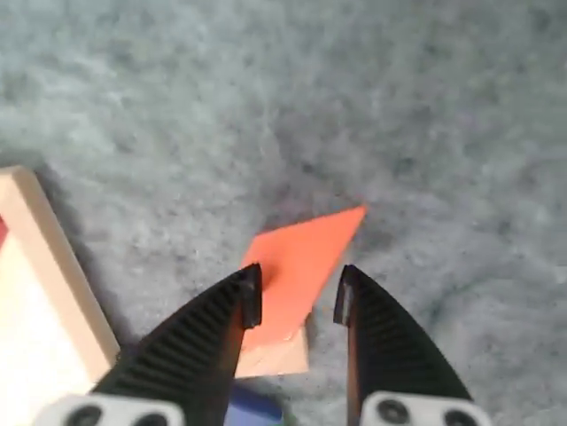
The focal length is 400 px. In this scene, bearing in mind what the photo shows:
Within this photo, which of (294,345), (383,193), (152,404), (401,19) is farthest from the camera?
(294,345)

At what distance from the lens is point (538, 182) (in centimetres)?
11.7

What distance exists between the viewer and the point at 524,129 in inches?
4.35

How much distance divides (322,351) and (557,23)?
124 mm

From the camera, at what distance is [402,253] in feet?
0.428

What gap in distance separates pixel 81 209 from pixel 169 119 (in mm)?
44

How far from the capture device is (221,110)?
11.2 cm

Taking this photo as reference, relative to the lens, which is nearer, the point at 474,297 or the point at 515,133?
the point at 515,133

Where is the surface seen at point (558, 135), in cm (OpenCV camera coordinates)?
(7.7, -2.0, 11.1)

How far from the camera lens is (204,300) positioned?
108 millimetres

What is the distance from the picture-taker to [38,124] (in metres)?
0.117

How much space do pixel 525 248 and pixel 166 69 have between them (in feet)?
0.396

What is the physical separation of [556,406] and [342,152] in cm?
14.1

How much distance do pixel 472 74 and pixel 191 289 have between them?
10.9 cm

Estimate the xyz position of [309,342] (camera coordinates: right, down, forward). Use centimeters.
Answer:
(1.1, 4.9, 14.9)

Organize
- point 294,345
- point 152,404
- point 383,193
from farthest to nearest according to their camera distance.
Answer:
point 294,345, point 383,193, point 152,404

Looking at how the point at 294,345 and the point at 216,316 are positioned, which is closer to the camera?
the point at 216,316

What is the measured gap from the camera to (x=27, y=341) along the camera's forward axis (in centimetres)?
15.0

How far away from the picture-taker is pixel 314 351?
152 millimetres

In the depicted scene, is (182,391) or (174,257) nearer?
(182,391)

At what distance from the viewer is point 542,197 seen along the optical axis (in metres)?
0.119

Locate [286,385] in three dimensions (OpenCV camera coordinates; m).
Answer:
(0.003, 0.071, 0.162)

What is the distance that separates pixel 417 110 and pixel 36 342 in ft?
0.506
